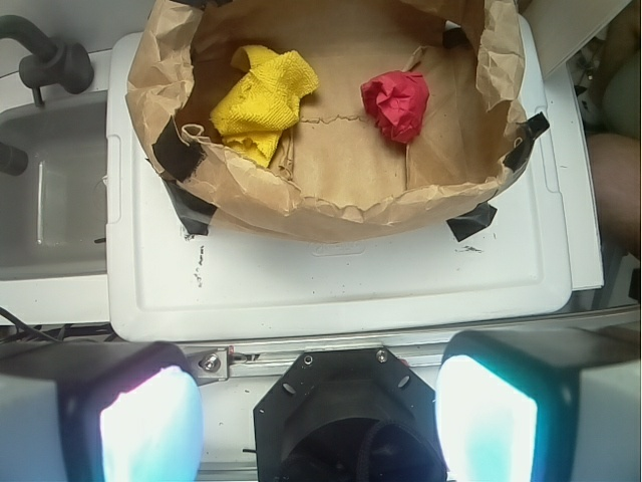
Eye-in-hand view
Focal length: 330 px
Q1. How far off is point 96,240 from whoever took this picture? [centimeters]
A1. Close to 30.4cm.

Q2. Point 225,446 is how far from point 381,357? [centimeters]
A2. Around 15.8cm.

Q3. Find the depth of point 225,446. [centimeters]
A3. Point 225,446 sits about 28.2cm away.

Q4. the camera and point 340,175 less than 70cm apart?
A4. yep

